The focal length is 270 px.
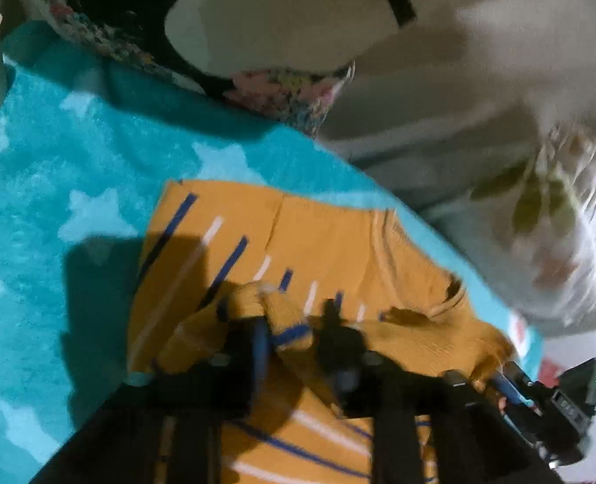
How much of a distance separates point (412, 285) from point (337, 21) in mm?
218

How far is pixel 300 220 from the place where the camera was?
19.1 centimetres

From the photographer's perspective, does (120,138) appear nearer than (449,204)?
Yes

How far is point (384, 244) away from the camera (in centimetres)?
22.1

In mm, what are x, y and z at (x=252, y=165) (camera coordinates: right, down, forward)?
(-34, -57, 196)

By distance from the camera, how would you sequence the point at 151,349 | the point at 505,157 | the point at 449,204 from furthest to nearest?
the point at 449,204 > the point at 505,157 > the point at 151,349

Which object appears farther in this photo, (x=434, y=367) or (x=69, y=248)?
(x=434, y=367)

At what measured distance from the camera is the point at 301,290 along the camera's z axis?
0.596 feet

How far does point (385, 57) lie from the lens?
0.568ft

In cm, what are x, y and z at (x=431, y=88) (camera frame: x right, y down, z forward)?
(11.3, -12.8, 17.9)

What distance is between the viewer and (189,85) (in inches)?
6.44

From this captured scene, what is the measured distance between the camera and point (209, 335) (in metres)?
0.125

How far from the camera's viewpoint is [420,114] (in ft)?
0.688

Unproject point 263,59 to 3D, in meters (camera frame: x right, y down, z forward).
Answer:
(-0.020, -0.106, 0.131)

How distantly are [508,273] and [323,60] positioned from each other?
0.331 metres

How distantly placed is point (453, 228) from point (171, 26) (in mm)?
324

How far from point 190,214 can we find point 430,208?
0.260 metres

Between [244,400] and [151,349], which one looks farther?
[151,349]

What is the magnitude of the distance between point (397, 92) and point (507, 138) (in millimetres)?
109

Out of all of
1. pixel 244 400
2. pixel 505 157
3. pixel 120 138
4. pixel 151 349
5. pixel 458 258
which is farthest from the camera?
pixel 458 258

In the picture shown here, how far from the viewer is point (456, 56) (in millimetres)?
141

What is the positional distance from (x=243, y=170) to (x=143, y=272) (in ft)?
0.334

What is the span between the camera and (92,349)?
0.390 ft
